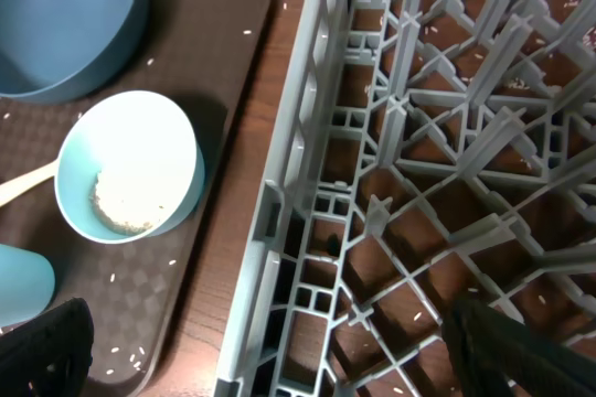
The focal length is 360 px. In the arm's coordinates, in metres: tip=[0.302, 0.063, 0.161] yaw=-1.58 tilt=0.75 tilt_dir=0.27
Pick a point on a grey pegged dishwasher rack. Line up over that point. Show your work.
Grey pegged dishwasher rack: at (533, 121)
Going straight down, the gripper lands at: (319, 312)
Gap right in the picture ≈ 0.146 m
Gap up in the picture ≈ 0.121 m
Picture right, in the arm's axes = (cos(yaw), sin(yaw)) = (cos(-1.58), sin(-1.58)) = (-0.009, -1.000)
Picture up, in the arm's axes = (-sin(yaw), cos(yaw)) = (1.000, -0.009)
Move = gap right * picture right + gap up * picture up = 0.146 * (-0.009, -1.000) + 0.121 * (1.000, -0.009) = (0.120, -0.147) m
New position = tip + move = (0.302, 0.063) + (0.120, -0.147) = (0.422, -0.084) m
Length of the move = sqrt(0.120^2 + (-0.147)^2) = 0.190 m
Lined up already (within 0.02 m)? 0.190 >= 0.02, so no
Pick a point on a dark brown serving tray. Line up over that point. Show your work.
Dark brown serving tray: at (190, 64)
Going straight down, the gripper lands at: (319, 312)
Gap right in the picture ≈ -0.112 m
Gap up in the picture ≈ 0.217 m
Picture right, in the arm's axes = (cos(yaw), sin(yaw)) = (cos(-1.58), sin(-1.58)) = (-0.009, -1.000)
Picture up, in the arm's axes = (-sin(yaw), cos(yaw)) = (1.000, -0.009)
Move = gap right * picture right + gap up * picture up = -0.112 * (-0.009, -1.000) + 0.217 * (1.000, -0.009) = (0.218, 0.110) m
New position = tip + move = (0.302, 0.063) + (0.218, 0.110) = (0.520, 0.173) m
Length of the move = sqrt(0.218^2 + 0.110^2) = 0.244 m
Lined up already (within 0.02 m)? 0.244 >= 0.02, so no
